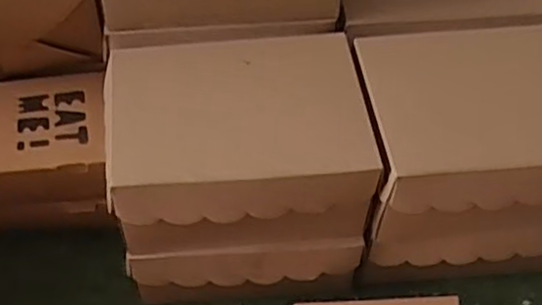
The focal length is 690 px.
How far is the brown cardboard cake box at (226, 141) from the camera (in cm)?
46.4
